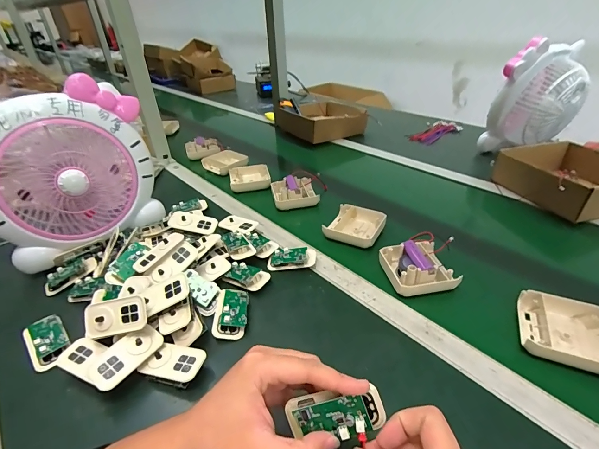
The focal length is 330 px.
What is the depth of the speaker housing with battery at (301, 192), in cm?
70.6
